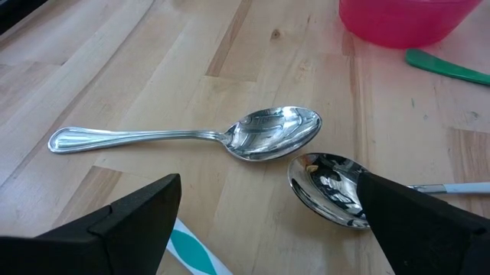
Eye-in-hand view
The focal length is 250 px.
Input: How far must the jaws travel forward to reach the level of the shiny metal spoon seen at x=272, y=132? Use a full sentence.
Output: Along where the gripper points, the separation between its tips and the shiny metal spoon seen at x=272, y=132 is 4.7 centimeters.
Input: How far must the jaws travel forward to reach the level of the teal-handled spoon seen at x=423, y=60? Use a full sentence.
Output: Along where the gripper points, the separation between its tips and the teal-handled spoon seen at x=423, y=60 is 11.8 centimeters.
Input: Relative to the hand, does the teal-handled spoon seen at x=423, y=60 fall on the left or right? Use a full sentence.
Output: Relative to my fingers, the teal-handled spoon seen at x=423, y=60 is on my right.
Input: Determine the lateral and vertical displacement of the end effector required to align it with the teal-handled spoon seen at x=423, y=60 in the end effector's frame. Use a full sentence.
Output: To line the gripper up with the teal-handled spoon seen at x=423, y=60 in its own frame, it should move 13.5 centimeters to the right and 4.8 centimeters up.
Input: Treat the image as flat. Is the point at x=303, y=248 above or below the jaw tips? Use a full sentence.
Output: In the image, the point at x=303, y=248 is below the jaw tips.
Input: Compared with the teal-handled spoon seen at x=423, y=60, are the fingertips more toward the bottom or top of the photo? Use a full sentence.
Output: The fingertips are nearer the bottom of the photo than the teal-handled spoon seen at x=423, y=60.
